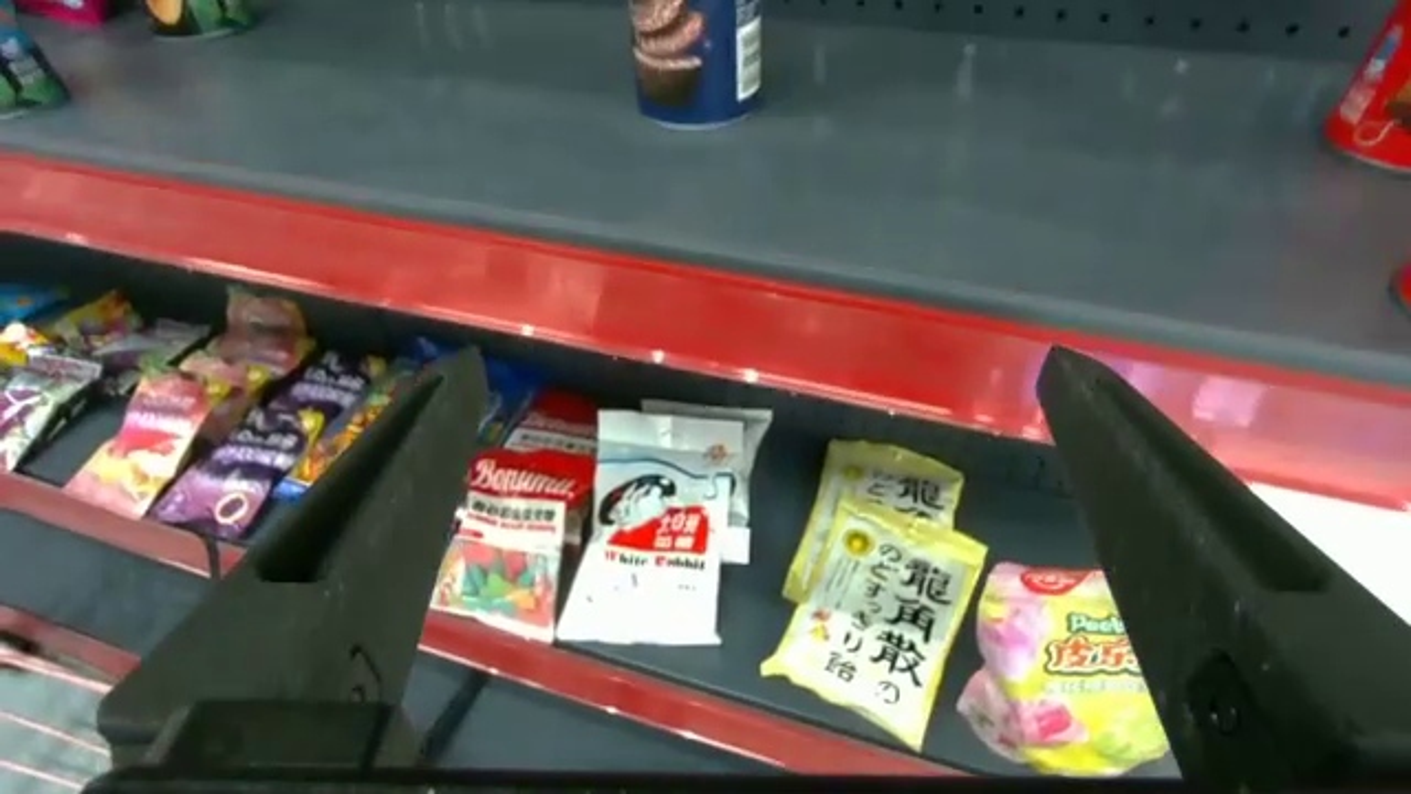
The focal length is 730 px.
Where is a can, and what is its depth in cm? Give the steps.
Position in the image: (697, 67)
Opposite edges: (633, 63), (761, 63)
Apparent size = 761 − 633 = 128 px
Real size ≈ 6.4 cm
Depth = focal length × real size / apparent size = 730 × 6.4 / 128 = 36.5 cm
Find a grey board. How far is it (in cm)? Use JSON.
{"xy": [1099, 188], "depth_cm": 31.8}
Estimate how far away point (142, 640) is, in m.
1.054
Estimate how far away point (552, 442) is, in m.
0.735
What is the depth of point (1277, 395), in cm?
23.9
